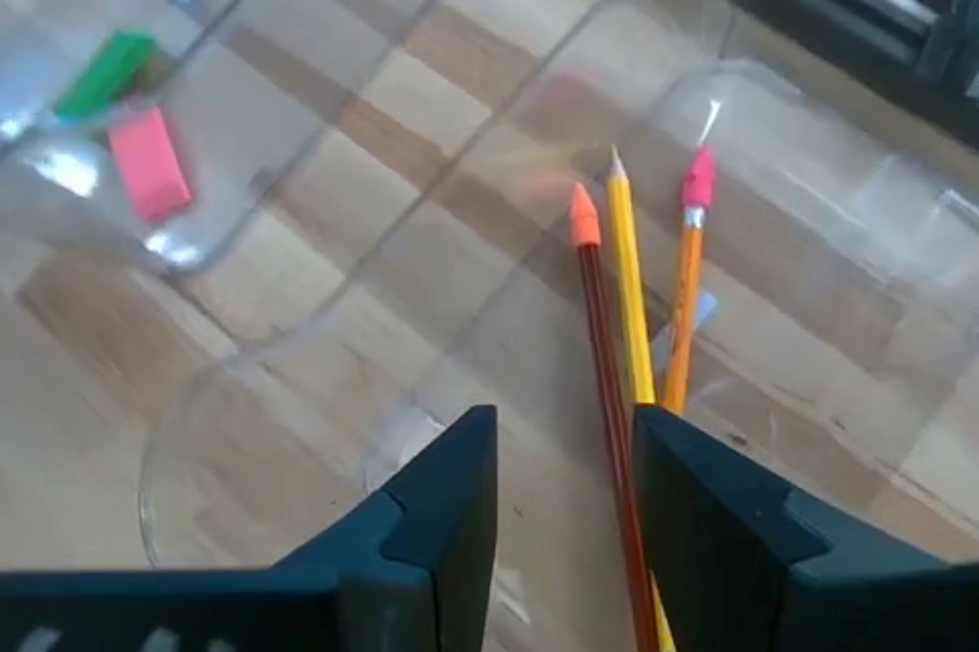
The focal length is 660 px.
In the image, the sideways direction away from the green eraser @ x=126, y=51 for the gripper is right.
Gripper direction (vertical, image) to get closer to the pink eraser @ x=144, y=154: up.
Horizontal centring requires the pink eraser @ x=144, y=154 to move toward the right.
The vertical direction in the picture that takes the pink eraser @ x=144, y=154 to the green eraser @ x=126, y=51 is up.
